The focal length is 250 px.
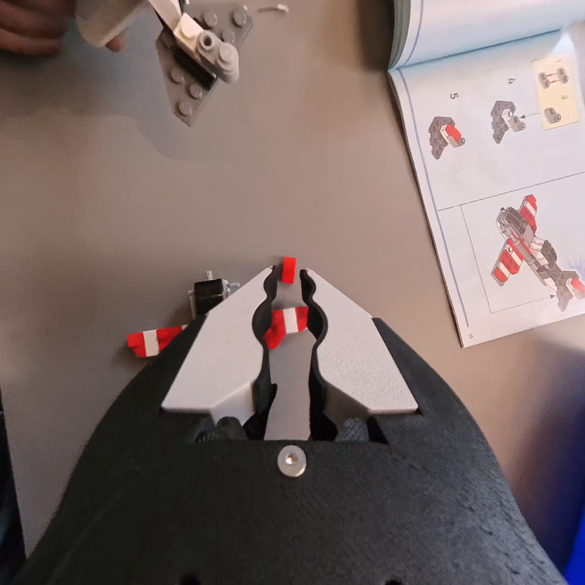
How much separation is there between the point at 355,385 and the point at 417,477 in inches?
0.97

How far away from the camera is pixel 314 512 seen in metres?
0.04

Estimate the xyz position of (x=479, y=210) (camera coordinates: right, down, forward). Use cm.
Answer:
(12.9, -5.6, 16.9)

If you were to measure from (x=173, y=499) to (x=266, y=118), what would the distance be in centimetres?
19.6

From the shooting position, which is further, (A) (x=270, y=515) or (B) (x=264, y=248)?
(B) (x=264, y=248)

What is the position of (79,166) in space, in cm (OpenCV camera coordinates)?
(-13.9, -8.2, 16.0)

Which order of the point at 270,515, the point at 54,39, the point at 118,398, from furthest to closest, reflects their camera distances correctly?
the point at 54,39
the point at 118,398
the point at 270,515

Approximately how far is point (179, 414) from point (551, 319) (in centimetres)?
23.5

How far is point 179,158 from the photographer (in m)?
0.16

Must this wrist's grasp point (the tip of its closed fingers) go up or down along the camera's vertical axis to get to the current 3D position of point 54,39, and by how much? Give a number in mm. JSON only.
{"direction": "up", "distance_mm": 138}

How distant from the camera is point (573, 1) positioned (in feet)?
0.48

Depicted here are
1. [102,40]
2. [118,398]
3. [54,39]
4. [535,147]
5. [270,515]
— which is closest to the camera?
[270,515]

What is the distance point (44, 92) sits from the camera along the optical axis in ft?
0.52

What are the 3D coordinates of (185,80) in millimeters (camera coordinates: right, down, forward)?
(-43, -86, 99)

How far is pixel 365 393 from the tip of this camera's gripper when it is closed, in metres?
0.10

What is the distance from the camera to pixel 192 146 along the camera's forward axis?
0.16m

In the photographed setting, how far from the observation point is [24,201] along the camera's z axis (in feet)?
0.52

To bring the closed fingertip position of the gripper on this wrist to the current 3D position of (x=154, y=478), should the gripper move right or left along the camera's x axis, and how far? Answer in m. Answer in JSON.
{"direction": "left", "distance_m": 0.025}

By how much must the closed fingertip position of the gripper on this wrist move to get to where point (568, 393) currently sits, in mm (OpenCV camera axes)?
(193, 85, 18)

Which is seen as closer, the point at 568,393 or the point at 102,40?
the point at 102,40

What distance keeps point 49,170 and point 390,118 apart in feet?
0.75

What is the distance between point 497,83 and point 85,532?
284mm

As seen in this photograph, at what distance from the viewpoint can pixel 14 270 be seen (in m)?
0.16

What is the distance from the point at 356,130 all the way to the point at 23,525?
1.100ft

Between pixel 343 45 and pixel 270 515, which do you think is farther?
pixel 343 45

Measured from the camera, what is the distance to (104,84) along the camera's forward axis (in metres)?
0.16

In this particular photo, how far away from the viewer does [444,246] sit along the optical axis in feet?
0.55
